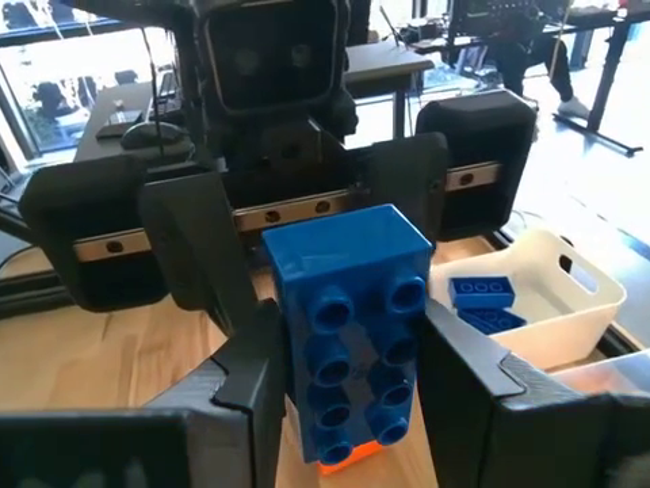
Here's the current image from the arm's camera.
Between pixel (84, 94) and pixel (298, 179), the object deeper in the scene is pixel (84, 94).
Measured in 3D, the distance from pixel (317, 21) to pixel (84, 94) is 366.2 cm.
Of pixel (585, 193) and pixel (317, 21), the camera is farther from pixel (585, 193).
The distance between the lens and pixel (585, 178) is 265.1 cm.
